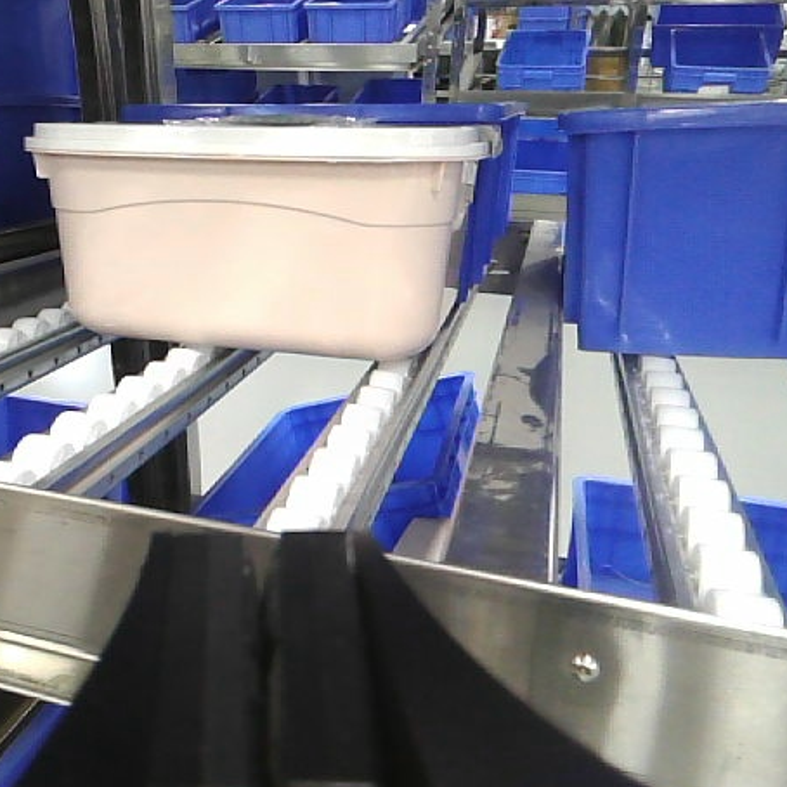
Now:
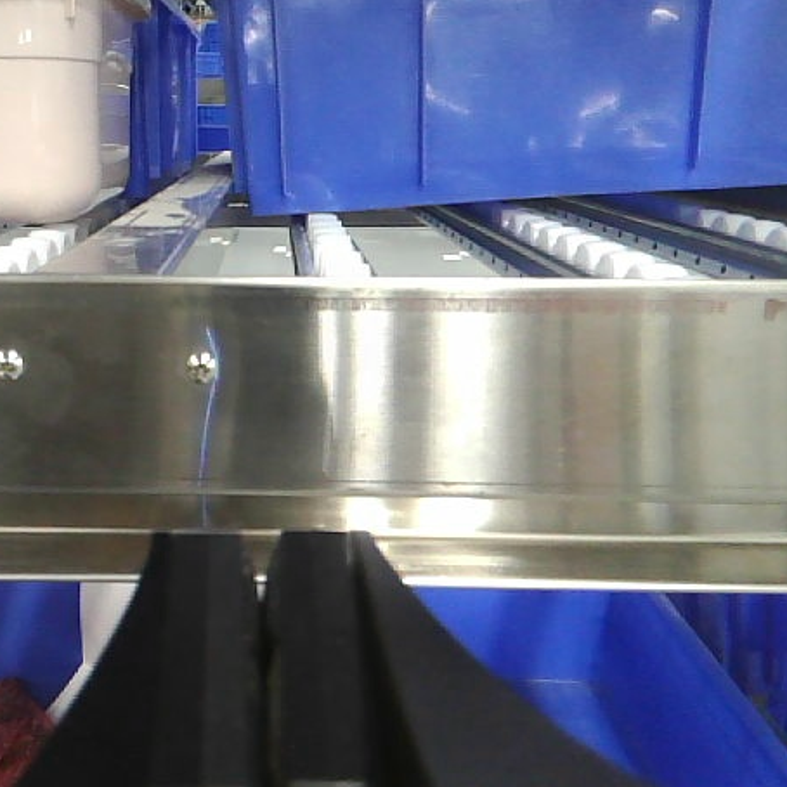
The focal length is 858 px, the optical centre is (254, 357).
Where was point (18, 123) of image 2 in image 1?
[376, 280]
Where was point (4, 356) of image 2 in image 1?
hidden
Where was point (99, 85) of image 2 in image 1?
[451, 241]
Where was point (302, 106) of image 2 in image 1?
[651, 250]
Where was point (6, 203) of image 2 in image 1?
[353, 345]
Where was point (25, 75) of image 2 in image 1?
[388, 241]
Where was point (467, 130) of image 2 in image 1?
out of view
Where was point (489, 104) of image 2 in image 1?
out of view
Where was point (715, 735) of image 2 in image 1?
out of view
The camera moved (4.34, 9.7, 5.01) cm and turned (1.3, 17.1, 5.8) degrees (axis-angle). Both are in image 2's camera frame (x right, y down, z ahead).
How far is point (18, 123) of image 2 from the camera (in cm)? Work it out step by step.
In image 1: (376, 280)
Lens distortion: small
With the camera's turn undone = (376, 280) rotated by (-1.3, -17.1, -5.8) degrees = (111, 301)
Shift in y = 301 − 123 = 178 px
Pixels from centre = 301 − 357 = -56 px
Depth = (focal length × move down − pixels from centre × move ahead) / shift = (858 × 9.7 − (-56) × 5.01) / 178 = (8322.6 − (-280.56)) / 178 = 8603.16 / 178 = 48.3 cm
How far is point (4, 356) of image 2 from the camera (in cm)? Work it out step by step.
In image 1: hidden, so can't triangulate
Estimated depth ≈ 25.0 cm
